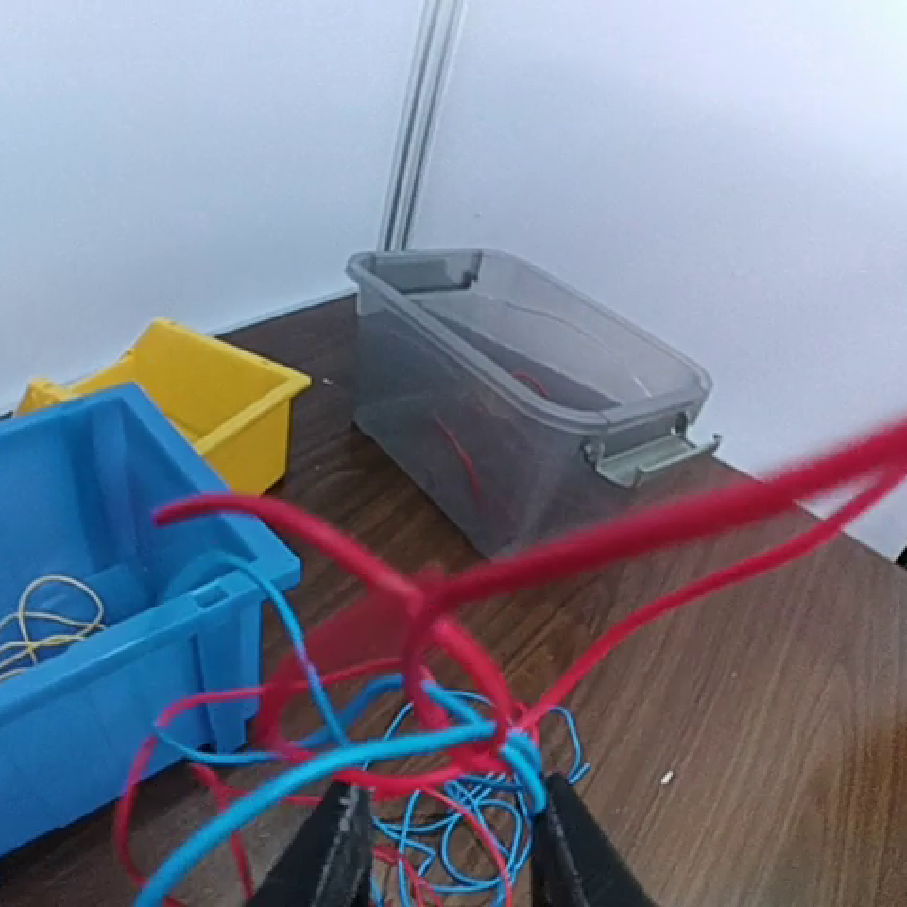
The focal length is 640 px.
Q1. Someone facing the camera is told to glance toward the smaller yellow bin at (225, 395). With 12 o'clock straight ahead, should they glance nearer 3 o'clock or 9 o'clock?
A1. 3 o'clock.

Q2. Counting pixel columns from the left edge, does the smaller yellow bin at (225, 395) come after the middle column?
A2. No.

